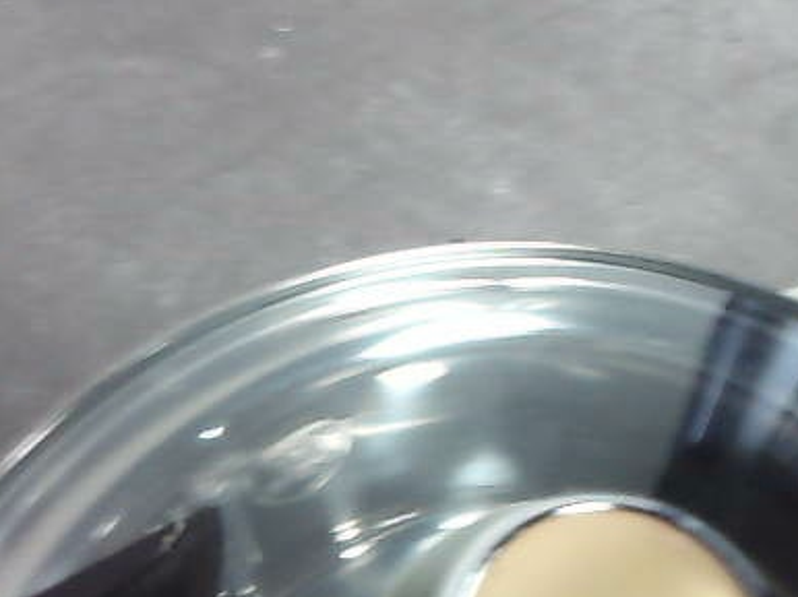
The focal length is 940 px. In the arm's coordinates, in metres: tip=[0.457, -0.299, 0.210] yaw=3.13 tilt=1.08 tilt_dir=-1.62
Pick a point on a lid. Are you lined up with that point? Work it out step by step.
Lid: at (383, 403)
Where the gripper would land if lowered straight down: (541, 533)
Error right in the picture ≈ -0.033 m
Error up in the picture ≈ 0.067 m
Picture right, in the arm's axes = (cos(yaw), sin(yaw)) = (cos(3.13), sin(3.13)) = (-1.000, 0.012)
Picture up, in the arm's axes = (-sin(yaw), cos(yaw)) = (-0.012, -1.000)
Move = error right × picture right + error up × picture up = -0.033 × (-1.000, 0.012) + 0.067 × (-0.012, -1.000) = (0.032, -0.067) m
New position = tip + move = (0.457, -0.299) + (0.032, -0.067) = (0.489, -0.366) m
Distance to move = √(0.032² + (-0.067)²) = 0.074 m
Lined up (within 0.02 m)? 0.074 ≥ 0.02, so no
